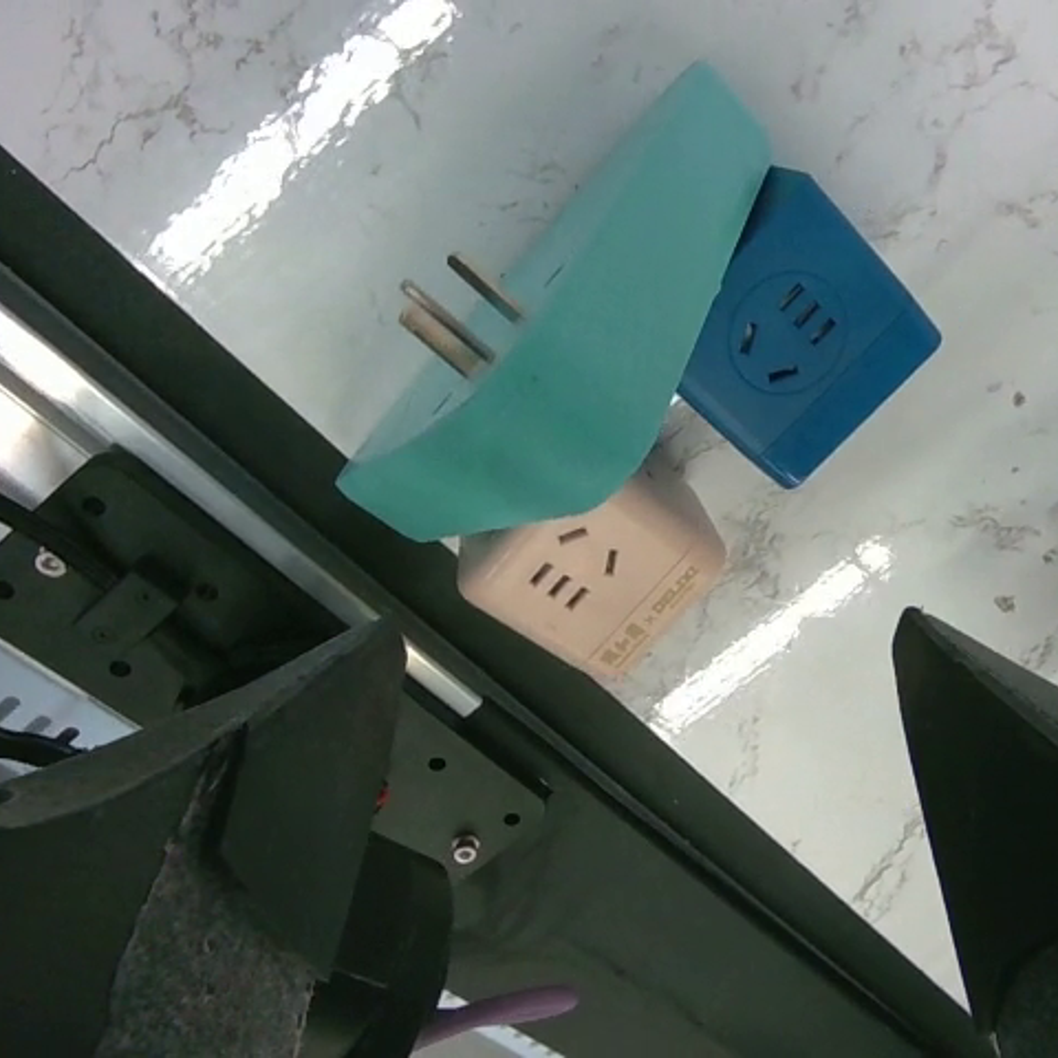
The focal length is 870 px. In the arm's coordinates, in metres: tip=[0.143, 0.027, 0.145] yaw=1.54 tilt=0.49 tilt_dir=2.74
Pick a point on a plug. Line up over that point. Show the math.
Plug: pixel (810, 336)
Spot straight below the gripper: (564, 411)
Error right in the picture ≈ 0.057 m
Error up in the picture ≈ 0.033 m
Picture right, in the arm's axes = (cos(yaw), sin(yaw)) = (cos(1.54), sin(1.54)) = (0.031, 1.000)
Picture up, in the arm's axes = (-sin(yaw), cos(yaw)) = (-1.000, 0.031)
Move = error right × picture right + error up × picture up = 0.057 × (0.031, 1.000) + 0.033 × (-1.000, 0.031) = (-0.031, 0.058) m
Goal = tip + move = (0.143, 0.027) + (-0.031, 0.058) = (0.112, 0.085) m
Length of the move = √((-0.031)² + 0.058²) = 0.066 m
Lined up already (within 0.02 m)? 0.066 ≥ 0.02, so no
